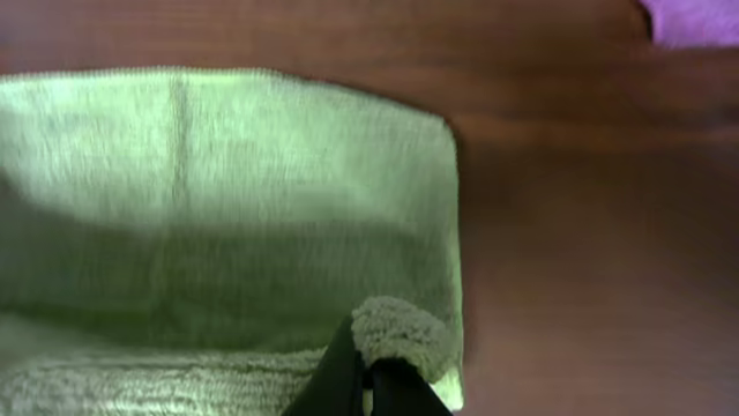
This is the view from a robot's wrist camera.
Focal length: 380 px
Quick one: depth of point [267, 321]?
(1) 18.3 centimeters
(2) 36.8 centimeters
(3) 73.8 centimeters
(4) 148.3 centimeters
1
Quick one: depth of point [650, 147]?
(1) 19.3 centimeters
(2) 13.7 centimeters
1
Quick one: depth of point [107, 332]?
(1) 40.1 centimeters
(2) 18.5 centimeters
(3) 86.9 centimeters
2
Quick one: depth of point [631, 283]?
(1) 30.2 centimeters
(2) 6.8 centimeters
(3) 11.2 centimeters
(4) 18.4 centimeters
4
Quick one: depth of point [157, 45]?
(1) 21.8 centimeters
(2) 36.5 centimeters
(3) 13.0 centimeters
1
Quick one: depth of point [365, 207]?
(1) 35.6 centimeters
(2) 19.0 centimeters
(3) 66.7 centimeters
2
